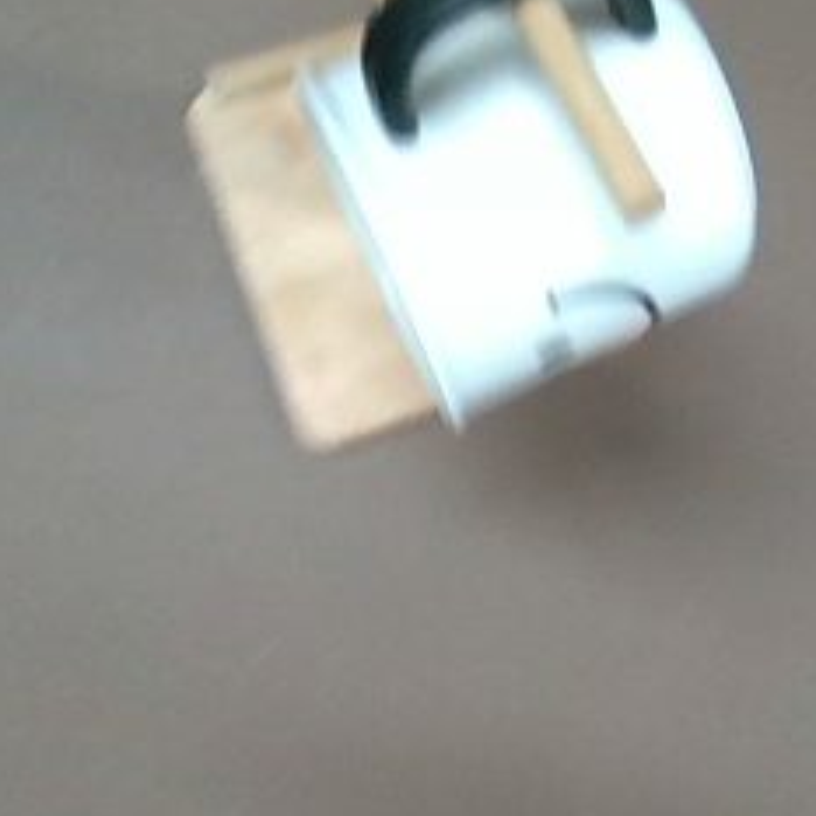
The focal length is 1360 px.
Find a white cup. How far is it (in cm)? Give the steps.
Location: (520, 278)
Endpoints: (372, 255), (731, 97)
Span in the image = √((731 − 372)² + (255 − 97)²) = 392 px
True span ≈ 8.8 cm
Depth = focal length × true span / span in the image = 1360 × 8.8 / 392 = 30.5 cm
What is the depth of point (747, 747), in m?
0.59
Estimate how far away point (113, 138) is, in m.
0.58
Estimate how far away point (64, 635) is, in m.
0.57
